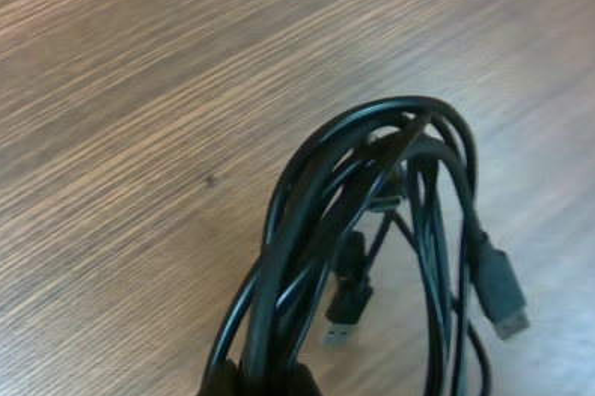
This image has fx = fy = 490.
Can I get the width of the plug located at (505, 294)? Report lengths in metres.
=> Approximately 0.014 m.
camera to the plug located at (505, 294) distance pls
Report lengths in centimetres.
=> Approximately 16.8 cm.
